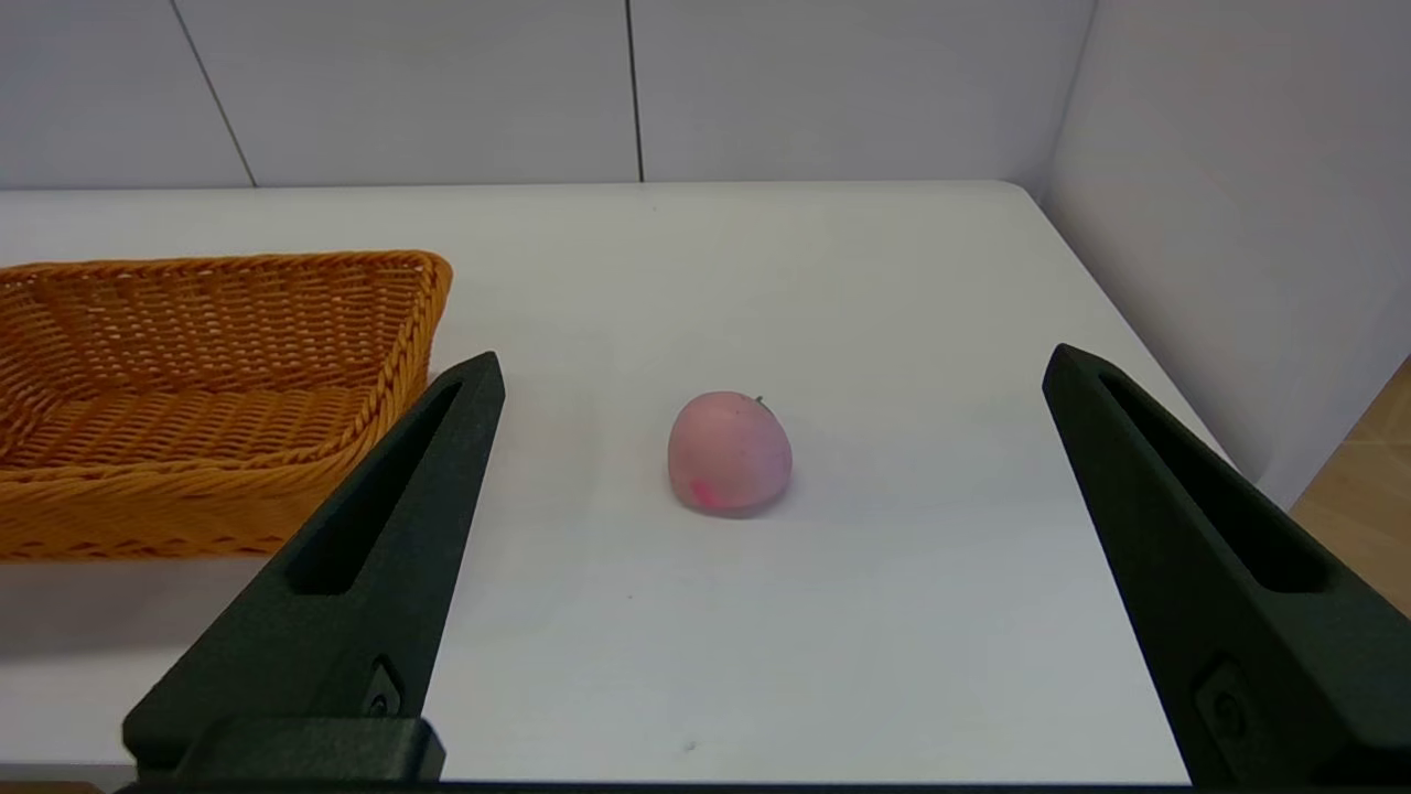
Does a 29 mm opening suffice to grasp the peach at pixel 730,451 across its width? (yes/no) No.
